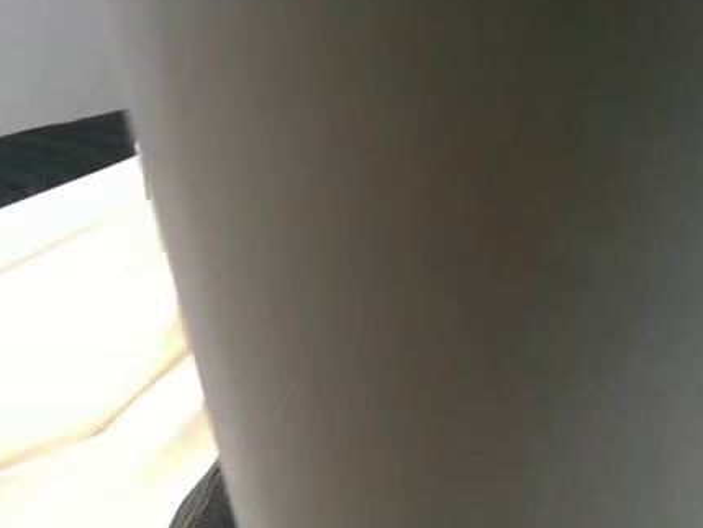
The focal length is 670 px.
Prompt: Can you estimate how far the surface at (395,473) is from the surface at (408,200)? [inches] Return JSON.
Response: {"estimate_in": 0.9}

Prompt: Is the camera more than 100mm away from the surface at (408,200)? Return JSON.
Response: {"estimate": false}

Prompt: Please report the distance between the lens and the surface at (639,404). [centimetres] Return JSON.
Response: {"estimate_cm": 4.6}

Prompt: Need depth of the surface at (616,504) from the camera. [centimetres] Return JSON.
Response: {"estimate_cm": 4.9}

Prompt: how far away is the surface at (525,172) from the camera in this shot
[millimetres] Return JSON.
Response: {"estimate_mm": 42}

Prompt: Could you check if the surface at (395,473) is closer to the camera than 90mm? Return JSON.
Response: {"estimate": true}

